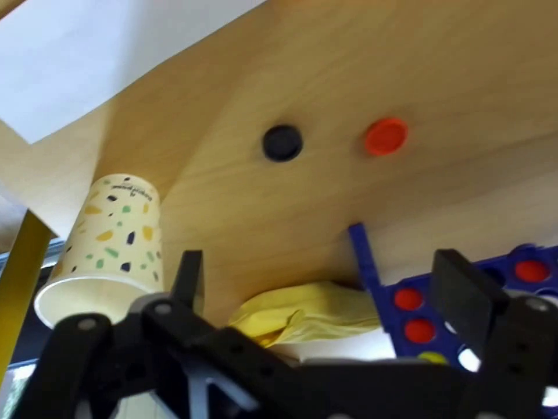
How much distance lies between the black disc seen at (x=283, y=143) and the coffee cup seen at (x=115, y=238), point to point? Answer in inches. Round it. Answer in JSON.
=> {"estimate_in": 6}
Compared to 2 inches, is the black disc seen at (x=283, y=143) wider? Answer in JSON.
=> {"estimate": false}
Work out how far the black disc seen at (x=283, y=143) is from the camera's viewpoint. Answer in inches. Round it. Answer in JSON.
=> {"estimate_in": 13}
Need depth of the red disc seen at (x=386, y=135) from the camera. Answer in inches. Round it. Answer in JSON.
=> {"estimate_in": 13}
